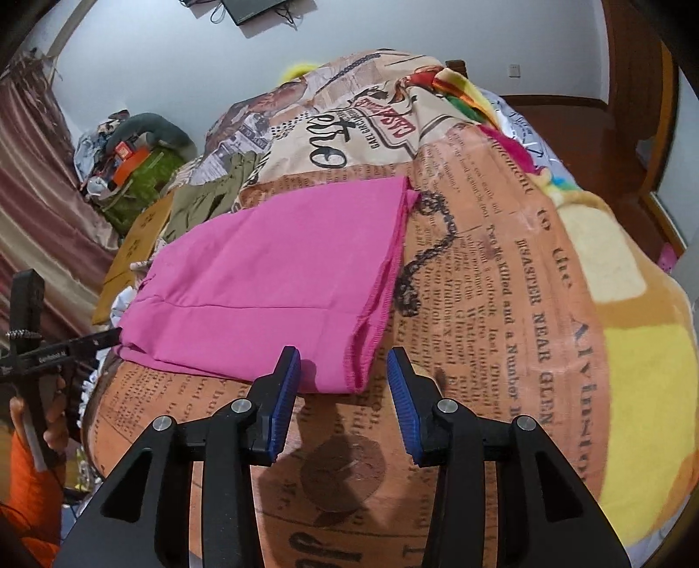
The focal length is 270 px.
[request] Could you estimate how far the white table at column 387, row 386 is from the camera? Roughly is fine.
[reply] Not visible
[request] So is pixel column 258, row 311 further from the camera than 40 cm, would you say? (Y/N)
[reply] N
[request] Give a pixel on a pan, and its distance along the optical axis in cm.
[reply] Can't see any pan
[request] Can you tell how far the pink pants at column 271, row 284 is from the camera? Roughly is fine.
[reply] 19 cm
